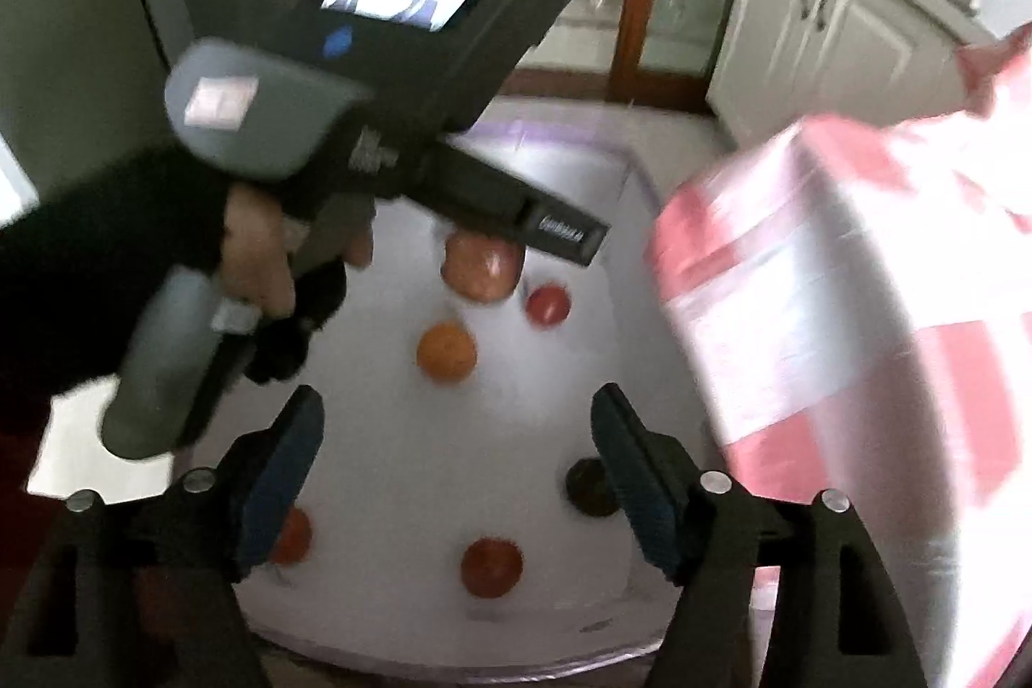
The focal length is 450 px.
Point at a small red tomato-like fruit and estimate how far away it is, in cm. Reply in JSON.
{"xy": [549, 303], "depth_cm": 33.5}
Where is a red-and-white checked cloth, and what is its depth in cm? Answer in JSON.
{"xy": [790, 303], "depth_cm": 12.6}
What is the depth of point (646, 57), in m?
1.332
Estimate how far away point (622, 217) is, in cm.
33.6
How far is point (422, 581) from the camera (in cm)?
24.1
